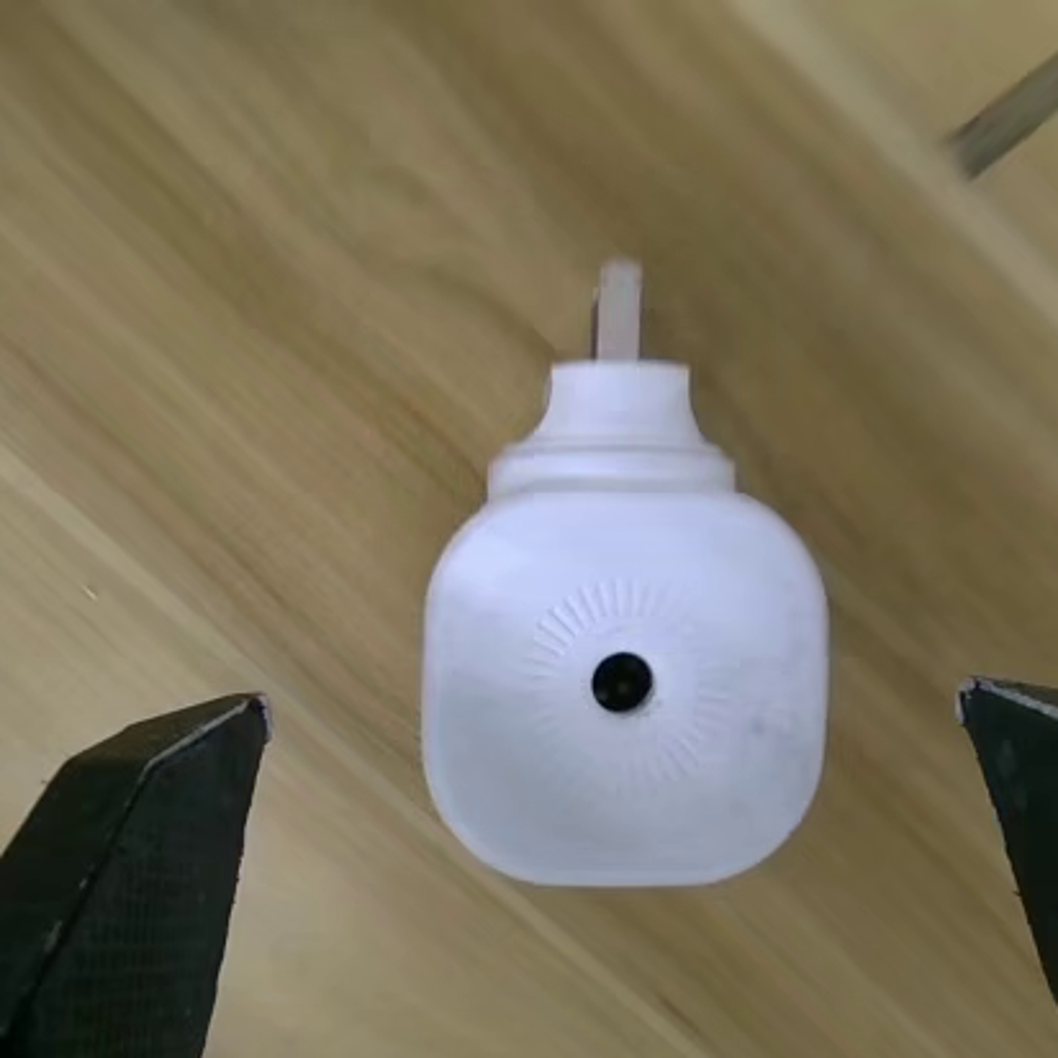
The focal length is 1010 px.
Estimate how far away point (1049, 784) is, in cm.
8.6
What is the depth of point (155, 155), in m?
0.14
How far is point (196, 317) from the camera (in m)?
0.15
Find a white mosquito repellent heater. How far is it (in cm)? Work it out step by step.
Pixel: (627, 656)
Opposite edges: (435, 573), (817, 573)
Apparent size = 817 - 435 = 382 px
Physical size ≈ 4.2 cm
Depth = focal length * physical size / apparent size = 1010 * 4.2 / 382 = 11.1 cm
